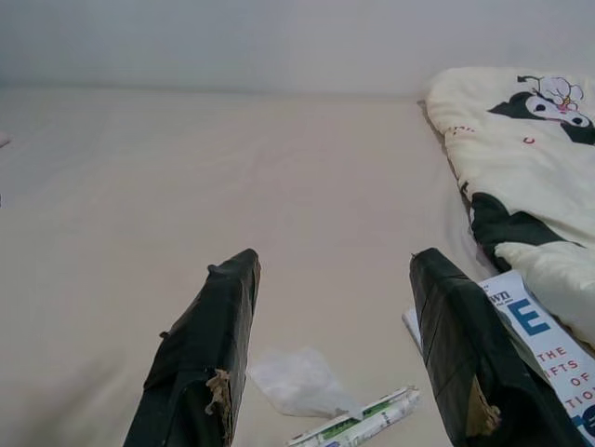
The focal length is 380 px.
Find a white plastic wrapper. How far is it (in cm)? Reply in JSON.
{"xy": [298, 382], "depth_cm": 39.3}
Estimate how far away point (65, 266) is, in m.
0.53
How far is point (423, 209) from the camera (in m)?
0.59
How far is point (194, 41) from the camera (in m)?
0.91
